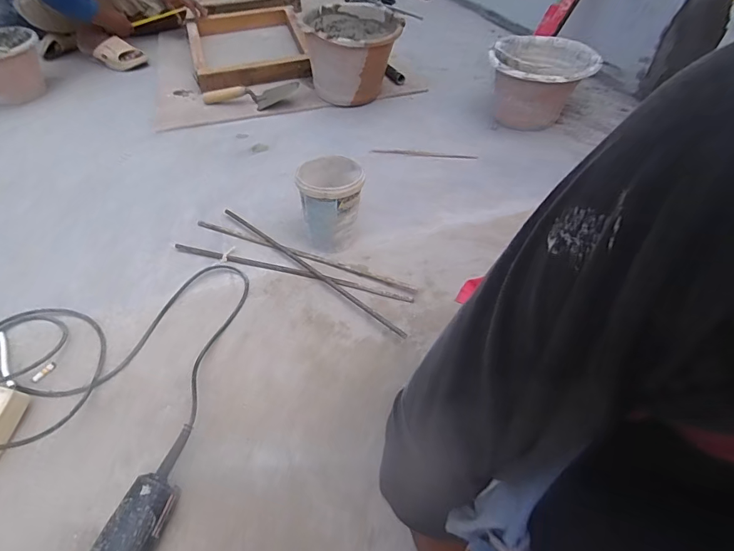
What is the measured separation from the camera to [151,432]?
588 mm

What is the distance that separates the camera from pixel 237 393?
626 mm

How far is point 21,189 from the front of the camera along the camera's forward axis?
93.7 centimetres

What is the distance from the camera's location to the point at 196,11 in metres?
1.504

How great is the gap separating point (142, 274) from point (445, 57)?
1194mm

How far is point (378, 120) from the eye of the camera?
1.137 metres

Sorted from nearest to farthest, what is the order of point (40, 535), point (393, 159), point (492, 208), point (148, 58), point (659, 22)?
point (40, 535)
point (492, 208)
point (393, 159)
point (659, 22)
point (148, 58)

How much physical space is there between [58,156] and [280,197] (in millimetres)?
629

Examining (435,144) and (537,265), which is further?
(435,144)

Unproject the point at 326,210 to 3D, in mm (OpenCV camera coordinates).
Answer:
(-73, -113, 750)

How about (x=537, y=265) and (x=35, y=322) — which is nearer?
(x=537, y=265)

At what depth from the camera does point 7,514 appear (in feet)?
1.651

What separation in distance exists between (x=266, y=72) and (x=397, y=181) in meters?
0.618

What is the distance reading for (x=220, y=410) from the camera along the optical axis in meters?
0.606

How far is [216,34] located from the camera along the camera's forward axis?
1488 mm

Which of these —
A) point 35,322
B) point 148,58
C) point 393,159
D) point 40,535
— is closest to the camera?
point 40,535

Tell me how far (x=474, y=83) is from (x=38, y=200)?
1225 millimetres

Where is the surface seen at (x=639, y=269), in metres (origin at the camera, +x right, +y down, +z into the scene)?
(0.088, -0.002, 0.151)

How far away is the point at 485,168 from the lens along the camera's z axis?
3.391ft

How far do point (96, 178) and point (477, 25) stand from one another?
1408 mm

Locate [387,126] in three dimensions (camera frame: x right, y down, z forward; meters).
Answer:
(0.048, -0.387, 1.130)

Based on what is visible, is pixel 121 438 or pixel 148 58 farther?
pixel 148 58

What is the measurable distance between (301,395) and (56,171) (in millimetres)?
881
